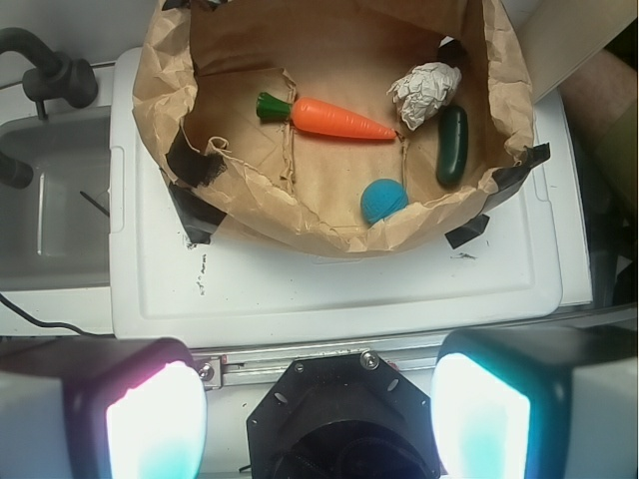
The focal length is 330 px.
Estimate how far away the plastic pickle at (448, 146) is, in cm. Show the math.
True span ~ 2.4 cm
Edges: (438, 146), (467, 147)
Apparent span = sqrt((467 - 438)**2 + (147 - 146)**2) = 29 px
Distance from the camera = focal length * true span / apparent span = 330 * 2.4 / 29 = 27.3 cm
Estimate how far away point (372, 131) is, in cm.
29.3
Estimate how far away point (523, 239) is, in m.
0.30
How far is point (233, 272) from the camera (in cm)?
28.7
